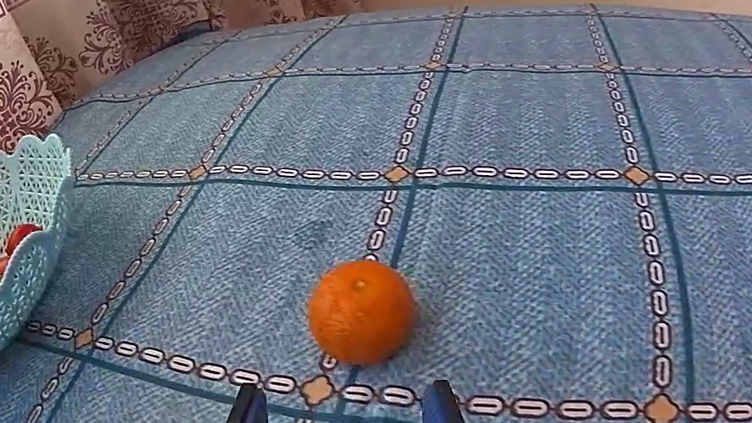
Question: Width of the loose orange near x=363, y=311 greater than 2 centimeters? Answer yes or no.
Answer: Yes.

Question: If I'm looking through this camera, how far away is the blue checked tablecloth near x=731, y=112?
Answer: 24.4 centimeters.

